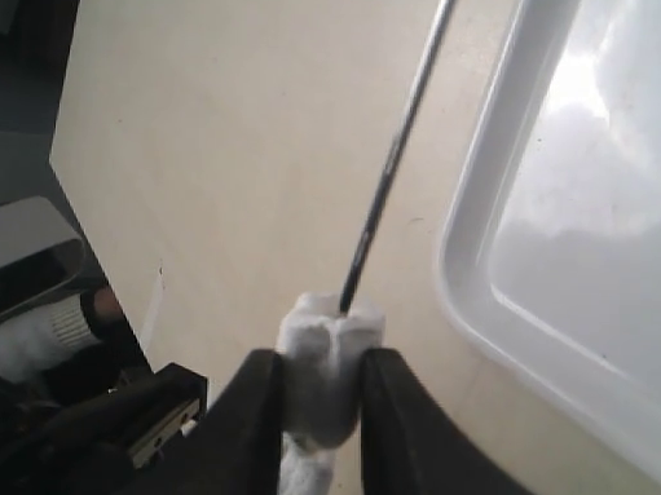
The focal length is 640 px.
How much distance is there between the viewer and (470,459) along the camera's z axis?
0.082 m

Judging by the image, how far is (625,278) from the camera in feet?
0.633

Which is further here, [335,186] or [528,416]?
[335,186]

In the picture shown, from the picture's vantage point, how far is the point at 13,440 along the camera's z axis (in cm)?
19.2

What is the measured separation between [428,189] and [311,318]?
0.518 ft

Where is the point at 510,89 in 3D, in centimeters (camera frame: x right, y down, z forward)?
(6.4, -5.6, 22.5)

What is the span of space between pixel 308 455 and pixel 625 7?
0.165 meters

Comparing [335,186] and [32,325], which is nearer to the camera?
[335,186]

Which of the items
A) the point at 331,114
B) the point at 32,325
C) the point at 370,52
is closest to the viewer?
the point at 370,52

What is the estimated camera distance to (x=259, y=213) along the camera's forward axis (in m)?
0.375

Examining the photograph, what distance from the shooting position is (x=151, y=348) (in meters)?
0.500

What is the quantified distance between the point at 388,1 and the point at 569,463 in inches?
8.07

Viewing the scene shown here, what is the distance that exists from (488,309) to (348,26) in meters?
0.162

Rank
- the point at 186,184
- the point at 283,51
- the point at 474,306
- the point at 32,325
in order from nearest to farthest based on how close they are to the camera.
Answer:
the point at 474,306, the point at 283,51, the point at 186,184, the point at 32,325

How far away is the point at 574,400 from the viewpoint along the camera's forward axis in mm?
198

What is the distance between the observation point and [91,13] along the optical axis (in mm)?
682

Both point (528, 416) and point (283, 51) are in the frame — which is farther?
point (283, 51)

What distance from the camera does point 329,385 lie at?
11.4cm

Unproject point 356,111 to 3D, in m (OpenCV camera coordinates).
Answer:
(0.012, -0.066, 0.305)

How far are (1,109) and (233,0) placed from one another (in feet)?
3.985

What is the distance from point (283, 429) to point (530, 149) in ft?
0.485

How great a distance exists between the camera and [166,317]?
0.481 metres

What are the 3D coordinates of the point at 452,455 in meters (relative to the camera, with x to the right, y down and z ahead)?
(0.015, 0.026, 0.082)
